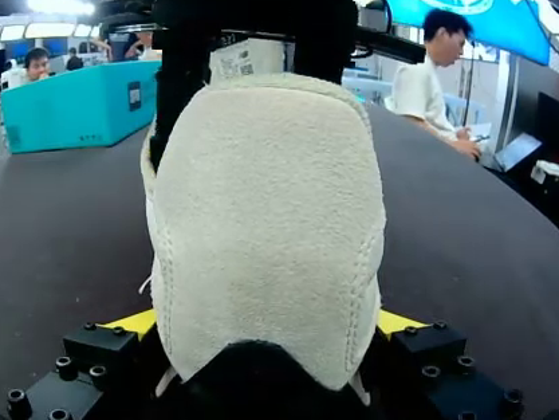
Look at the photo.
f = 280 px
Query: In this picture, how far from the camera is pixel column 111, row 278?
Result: 16.1 cm
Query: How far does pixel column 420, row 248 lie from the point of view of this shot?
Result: 20.8 cm
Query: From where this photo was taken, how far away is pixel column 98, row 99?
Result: 36.3 cm
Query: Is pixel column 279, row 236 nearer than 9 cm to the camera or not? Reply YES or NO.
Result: YES
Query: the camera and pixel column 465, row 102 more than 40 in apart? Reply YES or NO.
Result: YES
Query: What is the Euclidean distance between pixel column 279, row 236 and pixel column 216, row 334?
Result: 3.0 cm
